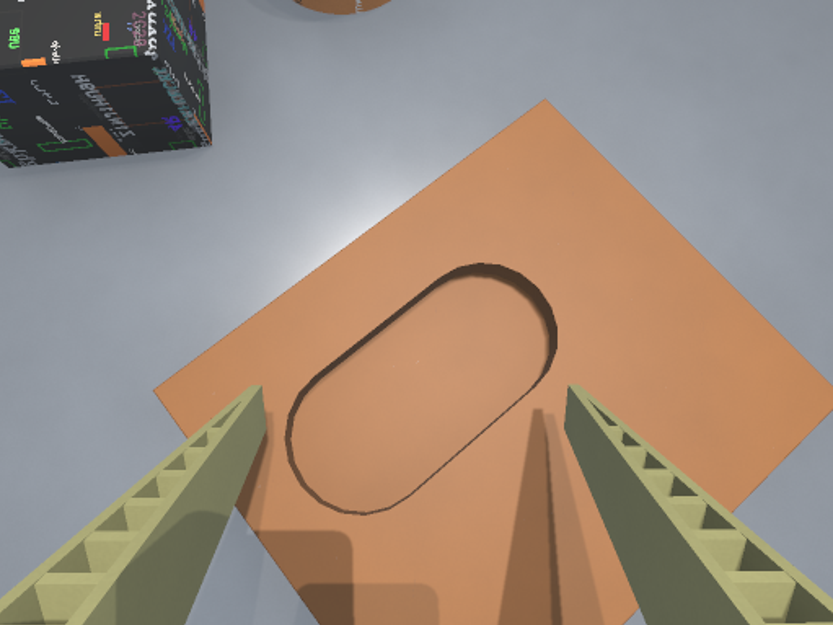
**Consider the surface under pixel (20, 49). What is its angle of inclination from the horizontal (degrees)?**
About 0 degrees.

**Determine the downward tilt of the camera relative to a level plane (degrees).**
About 75 degrees.

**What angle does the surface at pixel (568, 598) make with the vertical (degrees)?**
About 90 degrees.

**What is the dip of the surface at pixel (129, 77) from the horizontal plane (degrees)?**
About 90 degrees.

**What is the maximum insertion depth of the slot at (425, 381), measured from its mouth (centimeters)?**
About 1.2 centimeters.

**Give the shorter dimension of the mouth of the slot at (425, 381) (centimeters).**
About 5.3 centimeters.

